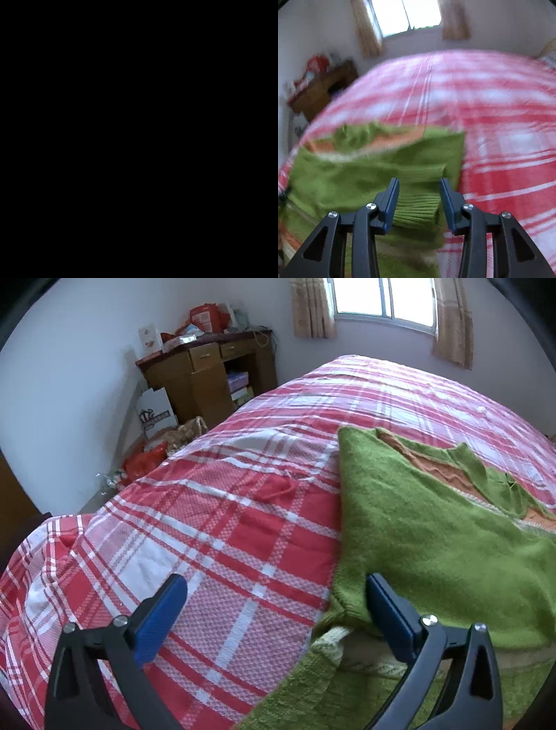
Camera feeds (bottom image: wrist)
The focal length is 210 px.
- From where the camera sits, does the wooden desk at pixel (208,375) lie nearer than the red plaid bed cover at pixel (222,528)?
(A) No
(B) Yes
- A
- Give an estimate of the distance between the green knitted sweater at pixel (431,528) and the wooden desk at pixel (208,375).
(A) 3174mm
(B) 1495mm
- B
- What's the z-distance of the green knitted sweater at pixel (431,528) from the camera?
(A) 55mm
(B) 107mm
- B
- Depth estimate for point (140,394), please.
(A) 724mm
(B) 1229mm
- B
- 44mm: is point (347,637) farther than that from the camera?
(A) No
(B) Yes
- B
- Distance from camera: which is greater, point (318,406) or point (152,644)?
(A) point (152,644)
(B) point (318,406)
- B
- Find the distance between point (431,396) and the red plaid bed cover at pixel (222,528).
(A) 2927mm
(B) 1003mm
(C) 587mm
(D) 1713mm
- C
